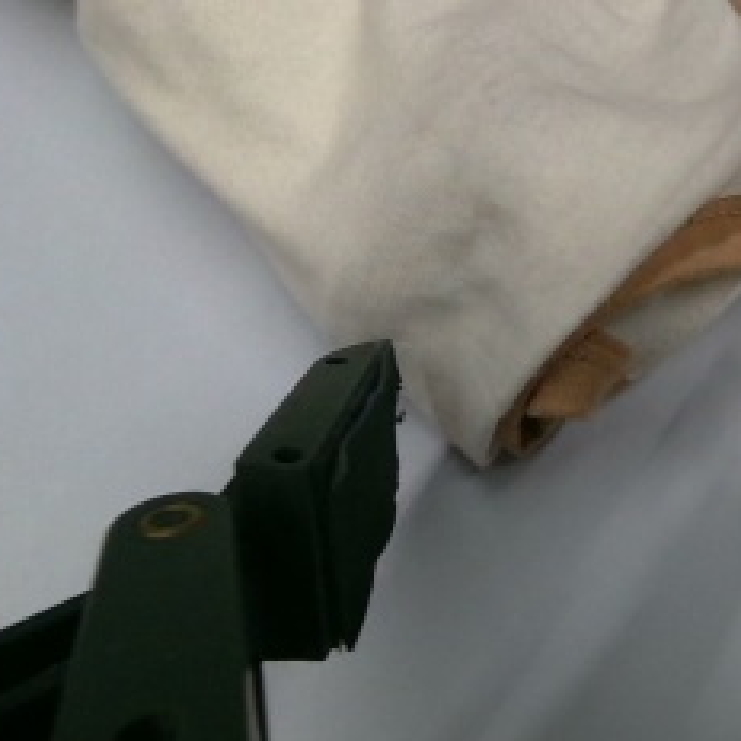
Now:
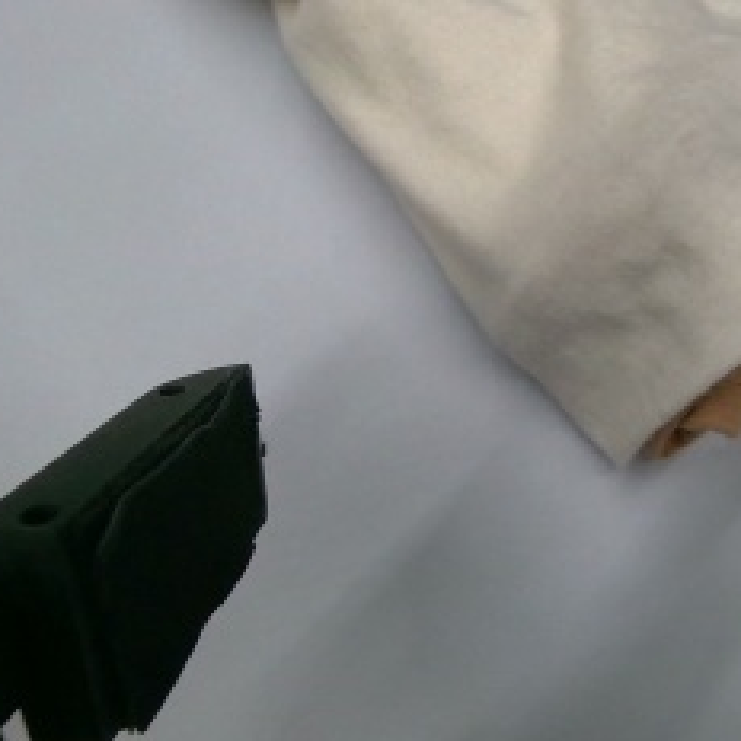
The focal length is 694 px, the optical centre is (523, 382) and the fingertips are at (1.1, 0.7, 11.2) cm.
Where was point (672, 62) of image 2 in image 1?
[479, 4]
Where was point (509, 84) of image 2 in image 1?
[306, 53]
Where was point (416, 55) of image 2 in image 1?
[199, 32]
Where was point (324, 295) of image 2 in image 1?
[157, 316]
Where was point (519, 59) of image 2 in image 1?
[315, 23]
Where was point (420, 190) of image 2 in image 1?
[222, 184]
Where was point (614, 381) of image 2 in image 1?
[453, 371]
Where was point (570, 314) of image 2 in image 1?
[392, 302]
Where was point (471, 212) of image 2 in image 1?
[276, 201]
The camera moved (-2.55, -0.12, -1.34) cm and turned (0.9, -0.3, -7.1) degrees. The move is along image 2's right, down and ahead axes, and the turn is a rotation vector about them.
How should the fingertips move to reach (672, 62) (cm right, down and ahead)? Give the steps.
In image 1: (479, 4)
Lens distortion: small
With the camera's turn undone = (479, 4) rotated by (-0.9, 0.3, 7.1) degrees = (529, 16)
Shift in x = 529 - 672 = -143 px
Pixels from centre = 529 - 523 = 6 px
Depth = (focal length * move right - pixels from centre * move ahead) / shift = (694 * (-2.55) - 6 * (-1.34)) / (-143) = (-1769.7 - (-8.04)) / (-143) = -1761.66 / (-143) = 12.3 cm
Right of the camera = (x - centre x) * depth / focal length = (672 - 523) * 12.3 / 694 = 2.6 cm
Down from the camera = (y - centre y) * depth / focal length = (62 - 382) * 12.3 / 694 = -5.7 cm
Offset = (right, down, depth) - fingertips = (2.6, -5.7, 12.3) - (1.1, 0.7, 11.2) = (1.5, -6.4, 1.1) cm
Is that point where the fingertips would close? no
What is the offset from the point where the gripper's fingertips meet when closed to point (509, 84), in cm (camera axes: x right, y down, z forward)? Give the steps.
In image 1: (306, 53)
Lens distortion: small
With the camera's turn undone = (306, 53) rotated by (-0.9, 0.3, 7.1) degrees = (353, 43)
Shift in x = 353 - 509 = -156 px
Pixels from centre = 353 - 523 = -170 px
Depth = (focal length * move right - pixels from centre * move ahead) / shift = (694 * (-2.55) - (-170) * (-1.34)) / (-156) = (-1769.7 - 227.8) / (-156) = -1997.5 / (-156) = 12.8 cm
Right of the camera = (x - centre x) * depth / focal length = (509 - 523) * 12.8 / 694 = -0.3 cm
Down from the camera = (y - centre y) * depth / focal length = (84 - 382) * 12.8 / 694 = -5.5 cm
Offset = (right, down, depth) - fingertips = (-0.3, -5.5, 12.8) - (1.1, 0.7, 11.2) = (-1.4, -6.2, 1.6) cm
Is that point where the fingertips would close? no
